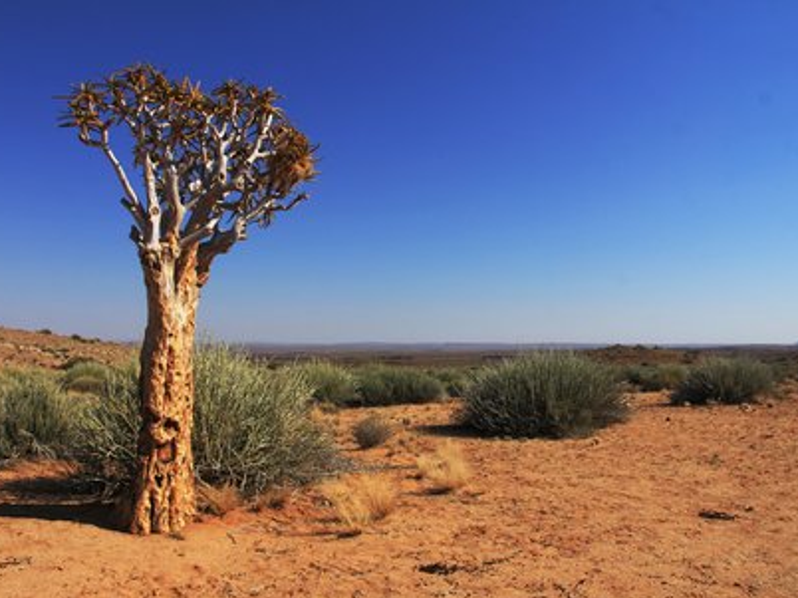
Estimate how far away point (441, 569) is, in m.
4.969
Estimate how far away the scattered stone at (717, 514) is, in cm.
650.8
